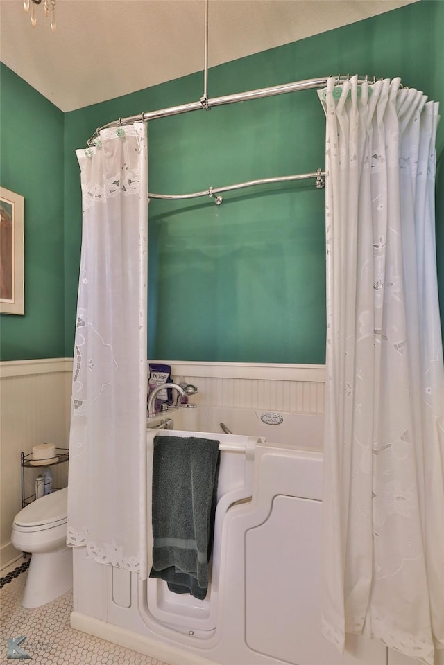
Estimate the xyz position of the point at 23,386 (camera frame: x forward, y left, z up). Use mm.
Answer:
(2115, 1205, -326)

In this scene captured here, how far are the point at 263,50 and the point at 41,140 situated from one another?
4.91ft

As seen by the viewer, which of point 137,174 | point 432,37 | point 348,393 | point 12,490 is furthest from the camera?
point 12,490

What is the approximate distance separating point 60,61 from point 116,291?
5.40ft

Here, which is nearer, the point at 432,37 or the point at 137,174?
the point at 137,174

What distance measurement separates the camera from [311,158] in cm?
194

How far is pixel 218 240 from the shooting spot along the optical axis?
84.0 inches

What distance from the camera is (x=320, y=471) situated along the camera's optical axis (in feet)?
3.85

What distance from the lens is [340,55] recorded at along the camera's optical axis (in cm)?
186

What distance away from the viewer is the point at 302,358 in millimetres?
1965

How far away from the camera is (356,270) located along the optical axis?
3.79 feet

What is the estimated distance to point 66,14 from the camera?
1758 mm

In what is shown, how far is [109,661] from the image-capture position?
1.40m

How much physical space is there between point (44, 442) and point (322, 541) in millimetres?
1844

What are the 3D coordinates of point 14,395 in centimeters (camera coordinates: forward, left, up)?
(205, 122, -37)

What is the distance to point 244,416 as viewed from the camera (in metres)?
2.02

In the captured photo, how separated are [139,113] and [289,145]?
1.07 meters

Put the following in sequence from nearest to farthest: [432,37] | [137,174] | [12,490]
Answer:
[137,174]
[432,37]
[12,490]

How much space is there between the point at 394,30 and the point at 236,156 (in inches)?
38.0

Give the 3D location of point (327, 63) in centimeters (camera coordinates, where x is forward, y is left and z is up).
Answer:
(189, -57, 146)

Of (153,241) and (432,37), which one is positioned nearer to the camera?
(432,37)

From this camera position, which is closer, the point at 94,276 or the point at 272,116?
the point at 94,276

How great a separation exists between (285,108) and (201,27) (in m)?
0.60
